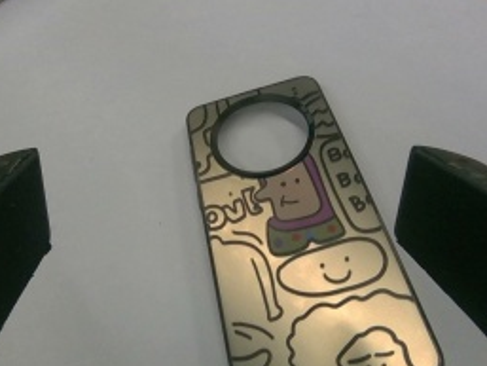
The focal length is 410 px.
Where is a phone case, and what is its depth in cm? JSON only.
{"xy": [328, 334], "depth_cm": 16.2}
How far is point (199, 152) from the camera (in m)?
0.226
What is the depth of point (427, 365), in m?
0.148
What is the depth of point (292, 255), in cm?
18.2
